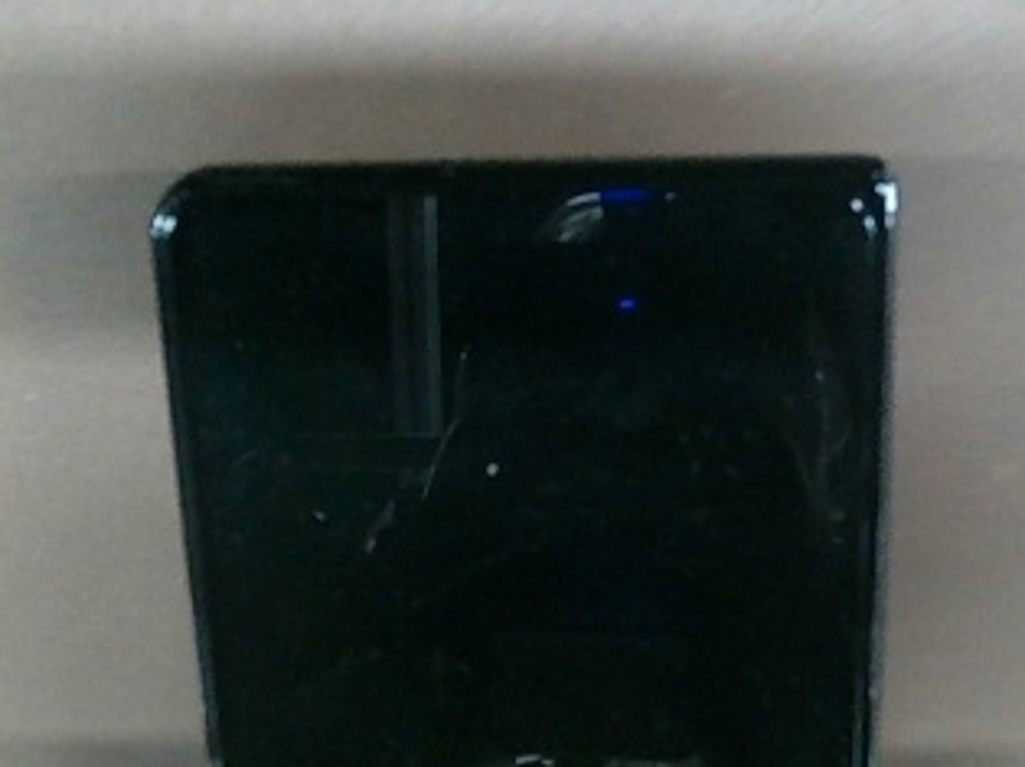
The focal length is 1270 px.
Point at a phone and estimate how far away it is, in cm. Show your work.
Location: (530, 425)
Edges: (208, 680), (874, 668)
Apparent size = √((874 − 208)² + (680 − 668)²) = 666 px
True size ≈ 6.7 cm
Distance from the camera = focal length × true size ÷ apparent size = 1270 × 6.7 ÷ 666 = 12.8 cm
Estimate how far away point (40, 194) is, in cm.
13.4
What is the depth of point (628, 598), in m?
0.12
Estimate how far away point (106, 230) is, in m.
0.14
